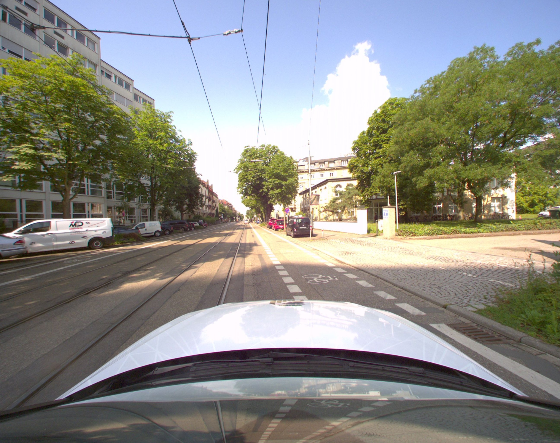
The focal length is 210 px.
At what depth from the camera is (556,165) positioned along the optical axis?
564 inches

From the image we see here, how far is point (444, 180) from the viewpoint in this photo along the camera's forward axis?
1505cm

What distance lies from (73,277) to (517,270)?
10571 millimetres

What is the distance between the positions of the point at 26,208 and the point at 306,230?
27.8 meters

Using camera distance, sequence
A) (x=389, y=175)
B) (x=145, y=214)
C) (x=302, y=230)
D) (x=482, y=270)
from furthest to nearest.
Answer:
(x=145, y=214) > (x=389, y=175) > (x=302, y=230) > (x=482, y=270)

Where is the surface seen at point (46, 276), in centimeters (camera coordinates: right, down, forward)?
(-713, 165, 629)

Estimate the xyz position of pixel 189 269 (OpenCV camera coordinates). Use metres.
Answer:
(-3.08, 1.58, 6.82)

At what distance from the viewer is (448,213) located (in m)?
31.8

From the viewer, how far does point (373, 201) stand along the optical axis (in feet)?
109

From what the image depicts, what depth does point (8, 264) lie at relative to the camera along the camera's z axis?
871 centimetres

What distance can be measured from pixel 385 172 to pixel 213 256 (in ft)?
63.2

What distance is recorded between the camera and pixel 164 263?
763 cm

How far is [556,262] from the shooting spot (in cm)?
354

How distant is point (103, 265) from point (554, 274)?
11.9 metres

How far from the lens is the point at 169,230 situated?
26216 millimetres

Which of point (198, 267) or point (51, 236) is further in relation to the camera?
point (51, 236)

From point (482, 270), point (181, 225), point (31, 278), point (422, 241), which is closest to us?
point (482, 270)

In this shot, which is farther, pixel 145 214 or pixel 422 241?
pixel 145 214

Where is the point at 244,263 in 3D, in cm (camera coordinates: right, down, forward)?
(-138, 151, 738)

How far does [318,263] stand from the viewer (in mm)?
7599

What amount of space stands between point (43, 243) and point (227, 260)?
11.5 m

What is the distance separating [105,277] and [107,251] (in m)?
7.44

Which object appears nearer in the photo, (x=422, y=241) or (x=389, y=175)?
(x=422, y=241)
